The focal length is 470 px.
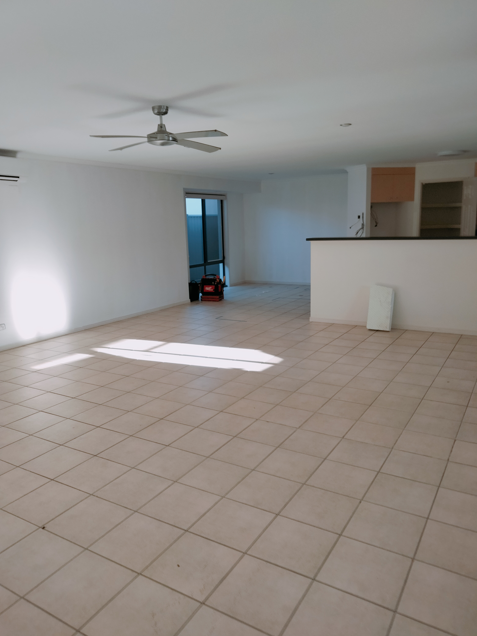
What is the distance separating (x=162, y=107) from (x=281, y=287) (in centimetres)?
672

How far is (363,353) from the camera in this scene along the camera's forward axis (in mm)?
5090

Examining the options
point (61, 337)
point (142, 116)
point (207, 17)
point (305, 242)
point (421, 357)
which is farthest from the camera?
point (305, 242)

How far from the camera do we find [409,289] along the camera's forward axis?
5988 millimetres

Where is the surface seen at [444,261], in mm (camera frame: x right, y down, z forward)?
(2525, -688, 5742)

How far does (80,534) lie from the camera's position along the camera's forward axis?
2.28m

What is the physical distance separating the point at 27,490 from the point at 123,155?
4.62 meters

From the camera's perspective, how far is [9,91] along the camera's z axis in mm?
3254

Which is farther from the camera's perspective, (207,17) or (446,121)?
(446,121)

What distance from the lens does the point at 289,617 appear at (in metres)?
1.76

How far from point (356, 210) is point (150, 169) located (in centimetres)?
363

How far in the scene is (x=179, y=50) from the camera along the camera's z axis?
2584 millimetres

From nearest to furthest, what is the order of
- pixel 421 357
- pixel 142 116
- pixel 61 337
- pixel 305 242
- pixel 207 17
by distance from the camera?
pixel 207 17 < pixel 142 116 < pixel 421 357 < pixel 61 337 < pixel 305 242

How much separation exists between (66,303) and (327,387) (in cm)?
402

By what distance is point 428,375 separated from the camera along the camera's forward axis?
4.33m

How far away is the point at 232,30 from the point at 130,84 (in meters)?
1.06

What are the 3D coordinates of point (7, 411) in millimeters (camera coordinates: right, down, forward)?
(-1894, 765, 3834)

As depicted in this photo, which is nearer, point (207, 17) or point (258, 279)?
point (207, 17)

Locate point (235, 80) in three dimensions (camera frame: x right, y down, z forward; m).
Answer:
(-0.02, -1.59, 3.14)

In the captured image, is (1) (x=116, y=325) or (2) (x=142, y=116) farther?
(1) (x=116, y=325)

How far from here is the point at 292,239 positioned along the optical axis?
10266 mm

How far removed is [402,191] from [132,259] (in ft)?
15.5

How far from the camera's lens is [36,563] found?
2100 mm
